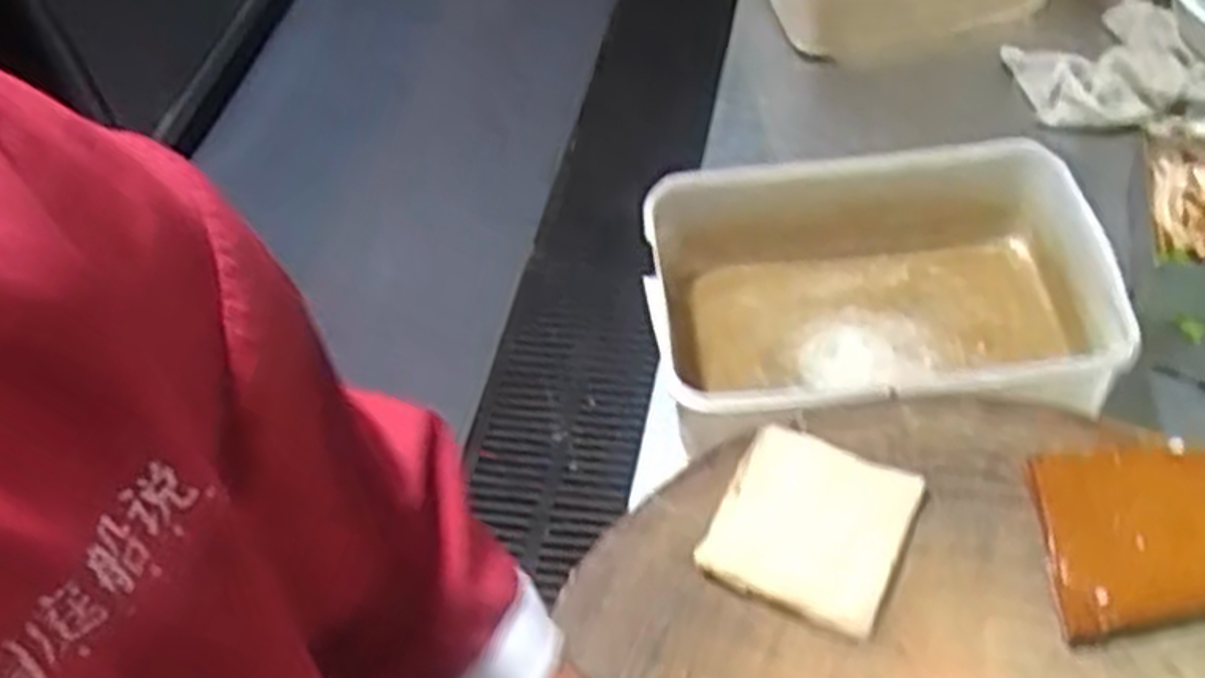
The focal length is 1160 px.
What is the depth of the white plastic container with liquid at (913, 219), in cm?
79.8
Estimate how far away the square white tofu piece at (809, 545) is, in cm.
63.8
